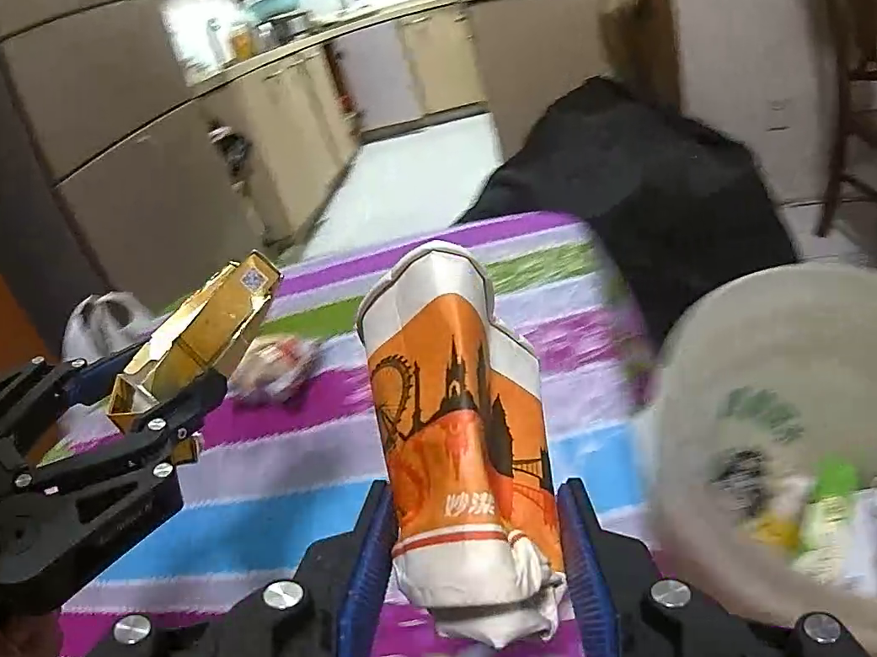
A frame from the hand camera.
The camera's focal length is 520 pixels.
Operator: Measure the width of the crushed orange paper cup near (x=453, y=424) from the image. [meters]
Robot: 0.041 meters
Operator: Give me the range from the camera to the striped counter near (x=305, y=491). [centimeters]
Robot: 33.1 centimeters
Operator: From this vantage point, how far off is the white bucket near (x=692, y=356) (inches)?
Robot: 11.4 inches
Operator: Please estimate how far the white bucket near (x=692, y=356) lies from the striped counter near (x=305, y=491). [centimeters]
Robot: 26.4 centimeters
